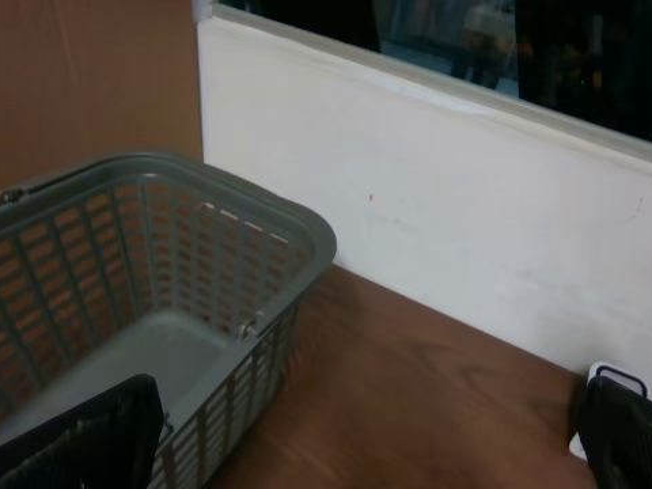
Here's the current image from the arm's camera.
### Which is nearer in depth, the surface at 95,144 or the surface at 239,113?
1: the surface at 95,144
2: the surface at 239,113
1

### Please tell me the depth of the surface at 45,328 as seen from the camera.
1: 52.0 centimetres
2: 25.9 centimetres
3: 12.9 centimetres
1

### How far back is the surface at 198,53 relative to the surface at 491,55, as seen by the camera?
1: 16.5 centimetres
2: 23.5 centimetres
1

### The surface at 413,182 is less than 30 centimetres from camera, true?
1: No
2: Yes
1

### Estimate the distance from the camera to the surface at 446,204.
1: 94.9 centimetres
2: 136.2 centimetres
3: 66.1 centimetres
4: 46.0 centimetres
3

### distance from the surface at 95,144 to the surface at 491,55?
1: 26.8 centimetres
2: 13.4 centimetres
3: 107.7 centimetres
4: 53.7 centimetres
4

